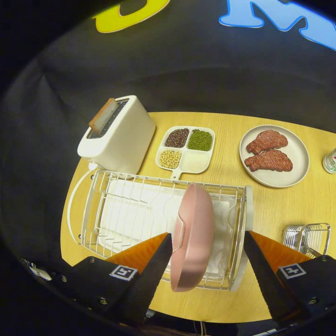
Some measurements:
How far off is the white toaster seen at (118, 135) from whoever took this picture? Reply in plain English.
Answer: Close to 34.3 cm.
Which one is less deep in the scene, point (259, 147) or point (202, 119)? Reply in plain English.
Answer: It looks like point (259, 147) is nearer.
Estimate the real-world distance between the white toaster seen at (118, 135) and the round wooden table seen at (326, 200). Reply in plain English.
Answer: 57.1 cm
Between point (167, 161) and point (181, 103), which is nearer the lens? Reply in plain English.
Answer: Point (167, 161), I think.
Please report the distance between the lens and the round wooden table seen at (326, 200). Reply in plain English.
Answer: About 23.1 cm from the camera.
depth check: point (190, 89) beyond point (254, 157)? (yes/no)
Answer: Yes.
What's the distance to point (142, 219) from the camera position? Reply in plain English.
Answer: It's about 36.6 cm away.
